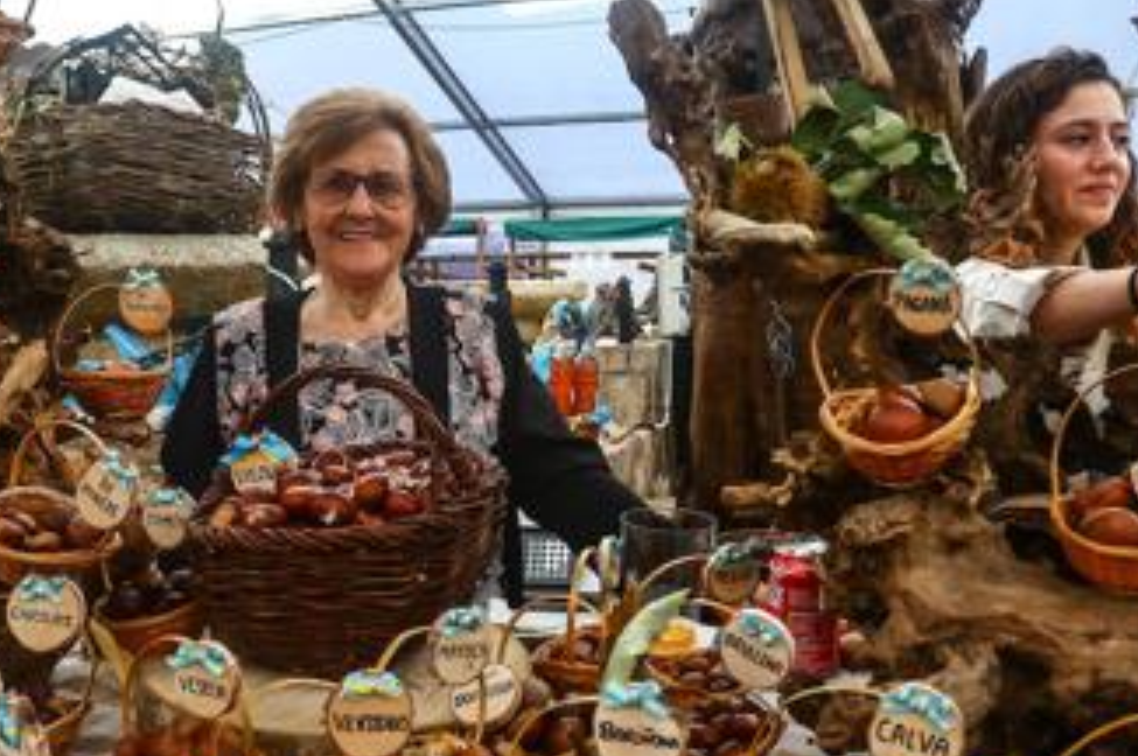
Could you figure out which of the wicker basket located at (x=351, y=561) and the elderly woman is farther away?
the elderly woman
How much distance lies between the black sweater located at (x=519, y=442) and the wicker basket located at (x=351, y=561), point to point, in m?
about 0.51 m
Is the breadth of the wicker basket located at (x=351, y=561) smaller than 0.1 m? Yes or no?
no
